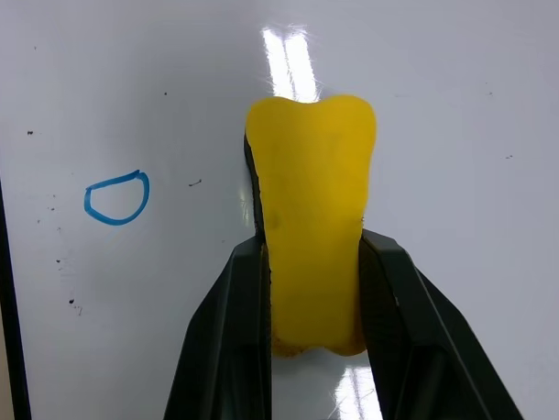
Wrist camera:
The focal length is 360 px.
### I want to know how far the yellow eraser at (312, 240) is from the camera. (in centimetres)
9.0

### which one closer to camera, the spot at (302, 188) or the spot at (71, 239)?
spot at (302, 188)

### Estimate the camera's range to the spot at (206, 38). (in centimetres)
12.6

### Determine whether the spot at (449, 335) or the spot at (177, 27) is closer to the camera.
spot at (449, 335)

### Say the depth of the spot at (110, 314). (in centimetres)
10.9

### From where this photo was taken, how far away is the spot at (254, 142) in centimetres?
9.3

